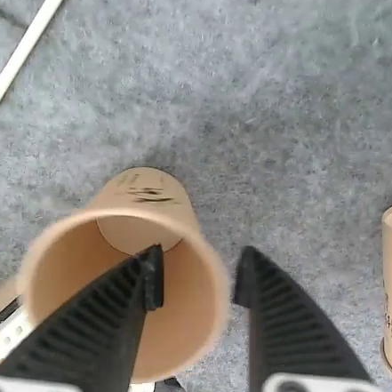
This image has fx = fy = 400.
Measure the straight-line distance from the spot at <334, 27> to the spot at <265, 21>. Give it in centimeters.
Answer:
3.4 cm
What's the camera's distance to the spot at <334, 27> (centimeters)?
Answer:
19.7 cm
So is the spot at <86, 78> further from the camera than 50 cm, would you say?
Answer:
no
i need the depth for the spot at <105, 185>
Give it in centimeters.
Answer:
20.3 cm
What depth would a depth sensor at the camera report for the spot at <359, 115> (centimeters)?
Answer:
21.4 cm
